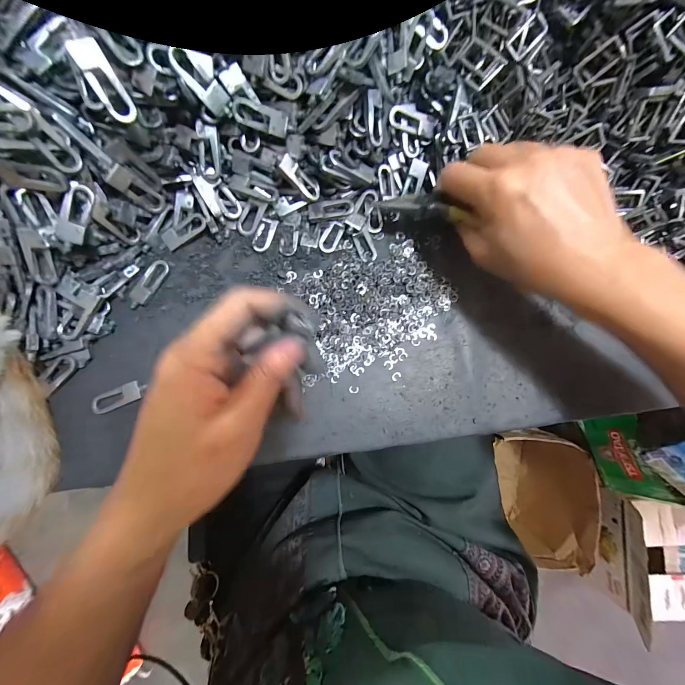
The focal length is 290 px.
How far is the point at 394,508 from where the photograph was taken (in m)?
0.337

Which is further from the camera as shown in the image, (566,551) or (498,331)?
(566,551)

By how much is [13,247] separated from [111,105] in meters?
0.120

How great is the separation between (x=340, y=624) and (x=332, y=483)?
15.2 cm

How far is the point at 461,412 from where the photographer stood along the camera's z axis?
0.242 meters

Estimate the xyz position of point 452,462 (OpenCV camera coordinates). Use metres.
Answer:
(0.136, 0.148, 0.358)

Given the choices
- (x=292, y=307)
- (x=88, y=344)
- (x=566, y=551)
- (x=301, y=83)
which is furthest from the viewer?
(x=566, y=551)

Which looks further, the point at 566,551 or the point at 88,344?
the point at 566,551

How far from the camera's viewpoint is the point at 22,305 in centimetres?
20.4

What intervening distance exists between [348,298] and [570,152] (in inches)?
6.45

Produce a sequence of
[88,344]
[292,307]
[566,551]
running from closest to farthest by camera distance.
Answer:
[292,307], [88,344], [566,551]

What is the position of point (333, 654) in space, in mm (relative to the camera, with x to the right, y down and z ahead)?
(-6, 216, 200)

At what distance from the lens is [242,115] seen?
0.207 meters

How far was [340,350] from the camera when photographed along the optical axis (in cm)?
24.0

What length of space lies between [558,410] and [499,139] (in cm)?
22.7

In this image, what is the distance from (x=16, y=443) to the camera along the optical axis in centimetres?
20.1

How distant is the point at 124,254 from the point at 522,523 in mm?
1207

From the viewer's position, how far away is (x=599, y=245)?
0.547 ft

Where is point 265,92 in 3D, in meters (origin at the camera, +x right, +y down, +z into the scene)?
(-0.054, -0.177, 0.206)

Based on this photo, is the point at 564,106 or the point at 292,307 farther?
the point at 564,106

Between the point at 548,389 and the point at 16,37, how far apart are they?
1.406ft

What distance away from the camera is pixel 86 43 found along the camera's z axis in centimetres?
16.3

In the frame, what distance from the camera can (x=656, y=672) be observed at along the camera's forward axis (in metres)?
0.836
